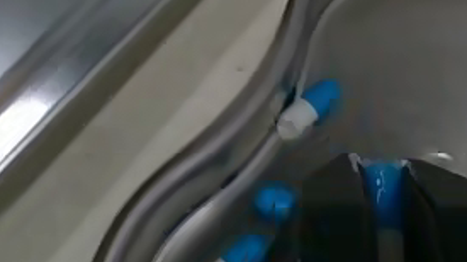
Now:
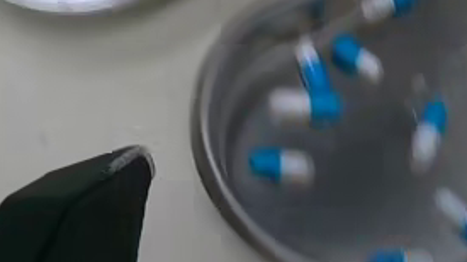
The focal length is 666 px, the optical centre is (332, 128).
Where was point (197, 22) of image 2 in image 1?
[58, 214]
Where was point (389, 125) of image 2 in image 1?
out of view
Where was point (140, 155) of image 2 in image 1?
on the gripper
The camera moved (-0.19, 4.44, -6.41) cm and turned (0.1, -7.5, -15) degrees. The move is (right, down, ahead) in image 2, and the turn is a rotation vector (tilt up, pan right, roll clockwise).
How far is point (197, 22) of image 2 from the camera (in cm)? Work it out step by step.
Match in image 1: (58, 214)
Lens distortion: small
With the camera's turn undone = (58, 214) rotated by (-0.1, 7.5, 15) degrees = (142, 152)
Parallax in y = 152 − 22 = 130 px
Pixels from centre = 152 − 128 = 24 px
Depth = (focal length × move down − pixels from centre × move ahead) ÷ parallax = (666 × 4.44 − 24 × (-6.41)) ÷ 130 = (2957.04 − (-153.84)) ÷ 130 = 3110.88 ÷ 130 = 23.9 cm
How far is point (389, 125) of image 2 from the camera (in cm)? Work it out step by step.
Match in image 1: out of view, so can't triangulate
Depth by eye ≈ 22.9 cm
